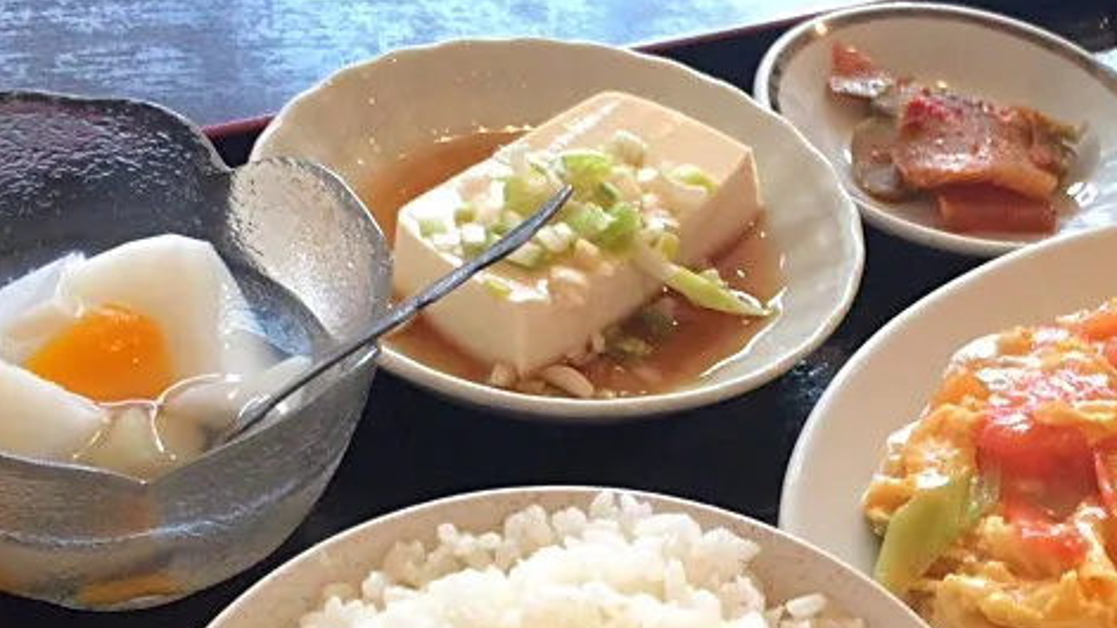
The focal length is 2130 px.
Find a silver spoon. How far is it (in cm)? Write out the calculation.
Position in the image: (401, 314)
Edge pixels: (216, 441), (567, 195)
Size in the image = √((567 − 216)² + (441 − 195)²) = 429 px
Actual size ≈ 7.8 cm
Distance = focal length × actual size ÷ size in the image = 2130 × 7.8 ÷ 429 = 38.7 cm
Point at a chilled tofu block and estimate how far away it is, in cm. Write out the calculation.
Position in the image: (591, 240)
Edge pixels: (401, 292), (748, 150)
Size in the image = √((748 − 401)² + (292 − 150)²) = 375 px
Actual size ≈ 8.6 cm
Distance = focal length × actual size ÷ size in the image = 2130 × 8.6 ÷ 375 = 48.8 cm
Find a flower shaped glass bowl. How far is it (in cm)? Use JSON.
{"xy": [22, 226], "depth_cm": 42.0}
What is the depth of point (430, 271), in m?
0.47
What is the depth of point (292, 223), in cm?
42.6
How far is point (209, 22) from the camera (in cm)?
54.1
